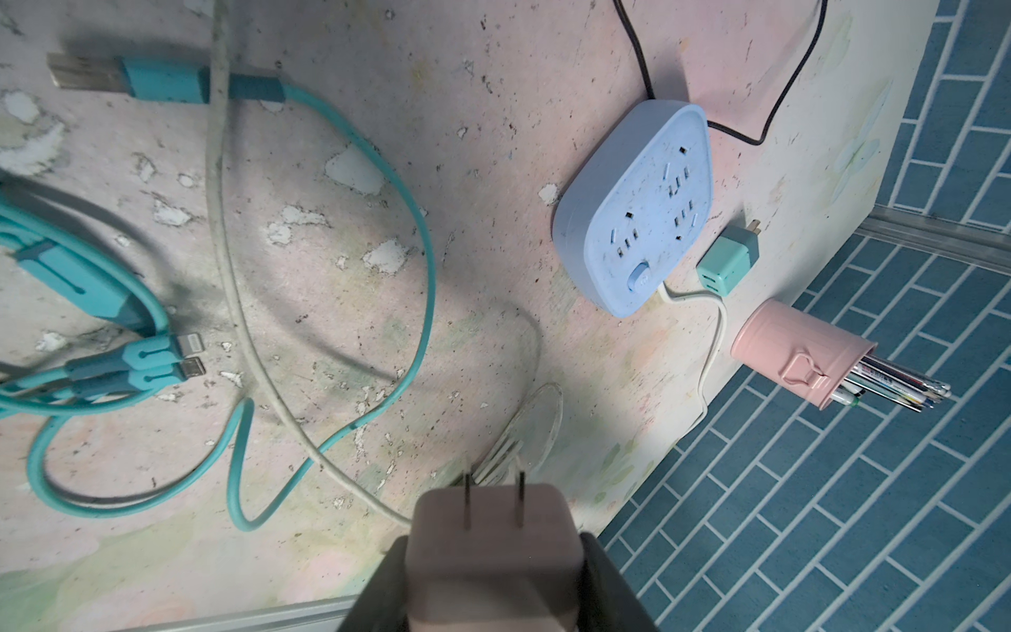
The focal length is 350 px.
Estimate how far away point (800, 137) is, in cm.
31.0
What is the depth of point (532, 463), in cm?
33.9
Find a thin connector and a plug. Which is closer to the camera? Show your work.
Thin connector: at (79, 73), depth ≈ 9.1 cm
Plug: at (732, 257), depth ≈ 30.6 cm
Comparison: 9.1 < 30.6
Closer to the camera: thin connector
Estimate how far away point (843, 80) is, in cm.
30.1
